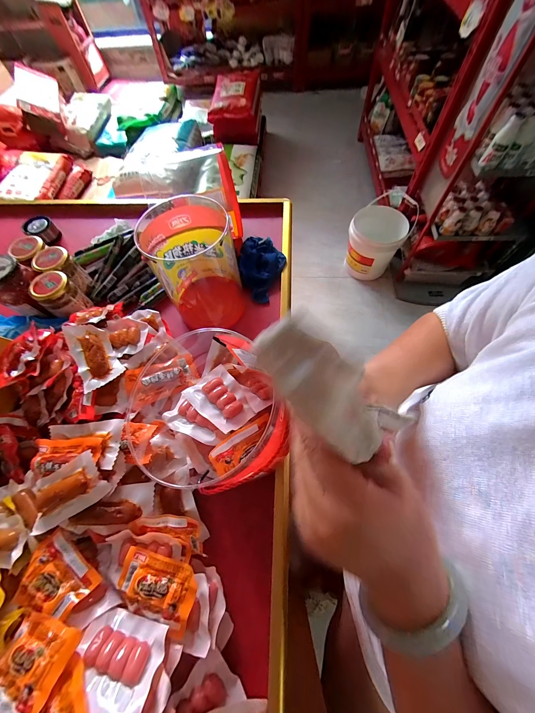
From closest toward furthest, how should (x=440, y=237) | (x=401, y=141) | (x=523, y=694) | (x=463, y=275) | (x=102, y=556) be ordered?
(x=523, y=694) < (x=102, y=556) < (x=440, y=237) < (x=463, y=275) < (x=401, y=141)

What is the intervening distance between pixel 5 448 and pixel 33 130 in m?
2.418

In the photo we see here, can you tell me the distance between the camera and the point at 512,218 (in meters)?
1.012

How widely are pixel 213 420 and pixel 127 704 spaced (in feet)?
0.860

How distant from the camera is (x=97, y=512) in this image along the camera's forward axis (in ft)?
1.044

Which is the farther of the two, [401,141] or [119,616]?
[401,141]

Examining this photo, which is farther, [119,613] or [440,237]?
[440,237]

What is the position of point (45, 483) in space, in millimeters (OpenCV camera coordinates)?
(-283, 162, 332)

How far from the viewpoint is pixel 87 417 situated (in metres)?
0.354

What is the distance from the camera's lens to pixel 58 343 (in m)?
0.420

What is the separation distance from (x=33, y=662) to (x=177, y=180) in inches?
67.76

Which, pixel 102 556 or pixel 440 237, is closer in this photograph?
pixel 102 556

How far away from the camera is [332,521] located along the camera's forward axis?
6.15 inches

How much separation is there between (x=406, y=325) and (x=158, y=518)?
1362 millimetres

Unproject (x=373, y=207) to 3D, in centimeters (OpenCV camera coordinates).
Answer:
(52.6, -74.0, 129.5)

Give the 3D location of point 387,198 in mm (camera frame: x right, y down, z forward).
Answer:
(633, -834, 1375)

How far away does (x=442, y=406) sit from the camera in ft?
0.829

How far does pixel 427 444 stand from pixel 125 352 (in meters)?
0.427

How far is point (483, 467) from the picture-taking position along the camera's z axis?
0.208 metres

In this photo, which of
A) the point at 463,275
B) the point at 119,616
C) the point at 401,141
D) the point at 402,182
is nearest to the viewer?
the point at 119,616

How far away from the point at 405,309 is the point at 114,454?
57.23 inches

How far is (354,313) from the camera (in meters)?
1.385

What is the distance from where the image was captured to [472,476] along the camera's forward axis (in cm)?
21.3
